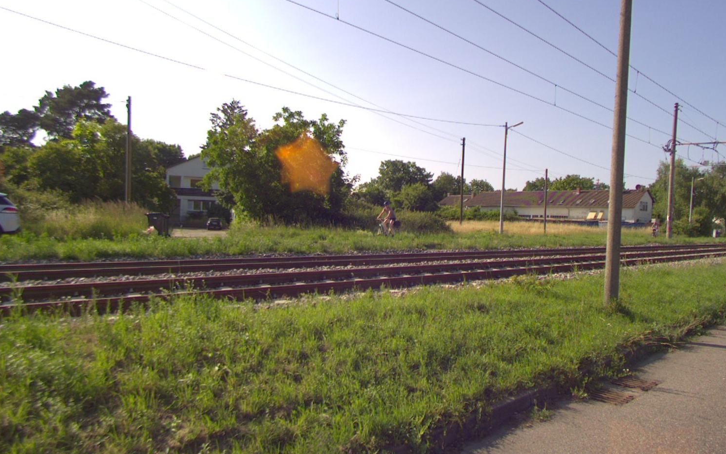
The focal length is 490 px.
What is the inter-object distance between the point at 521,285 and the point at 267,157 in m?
27.5

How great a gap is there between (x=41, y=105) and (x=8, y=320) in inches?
3562

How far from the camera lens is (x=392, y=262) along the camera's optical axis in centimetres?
1188

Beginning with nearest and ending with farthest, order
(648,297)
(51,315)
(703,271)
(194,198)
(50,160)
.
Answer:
1. (51,315)
2. (648,297)
3. (703,271)
4. (50,160)
5. (194,198)

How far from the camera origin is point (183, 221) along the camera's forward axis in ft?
225

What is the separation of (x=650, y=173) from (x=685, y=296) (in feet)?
8.67

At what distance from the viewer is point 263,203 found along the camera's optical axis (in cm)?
3406

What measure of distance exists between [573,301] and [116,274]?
727cm

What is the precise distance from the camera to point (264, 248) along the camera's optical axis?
12.5 m

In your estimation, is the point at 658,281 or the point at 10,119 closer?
the point at 658,281

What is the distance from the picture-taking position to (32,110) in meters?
74.6

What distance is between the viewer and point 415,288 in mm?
6886

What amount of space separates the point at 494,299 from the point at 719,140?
3863cm

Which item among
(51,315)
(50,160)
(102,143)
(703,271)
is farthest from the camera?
(102,143)

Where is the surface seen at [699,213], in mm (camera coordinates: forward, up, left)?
(68659, 1884, -48211)

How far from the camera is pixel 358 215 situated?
36.2 meters

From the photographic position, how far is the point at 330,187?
33688mm

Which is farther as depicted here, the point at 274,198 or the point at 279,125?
the point at 279,125

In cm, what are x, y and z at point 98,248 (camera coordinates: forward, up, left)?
(999, -42, 538)

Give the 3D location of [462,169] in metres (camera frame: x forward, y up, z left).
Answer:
(49.79, 5.64, -10.26)

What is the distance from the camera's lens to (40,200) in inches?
983

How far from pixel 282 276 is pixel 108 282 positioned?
2535 mm

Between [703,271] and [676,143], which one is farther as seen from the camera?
[676,143]
